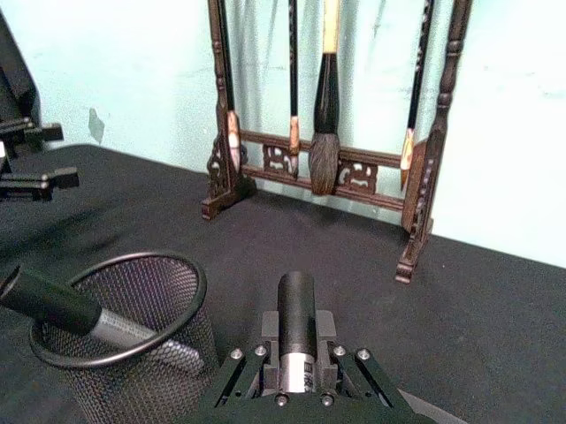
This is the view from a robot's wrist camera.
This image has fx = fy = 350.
1. Quick one: depth of point (565, 76) in meters?
0.282 meters
2. Based on this photo, what's the distance between point (153, 309) and point (565, 76) in meters?
0.370 meters
3. Estimate the camera's range to point (175, 124). (in meters)
0.591 meters
4. What is the depth value of point (294, 357) in meters?
0.143 meters
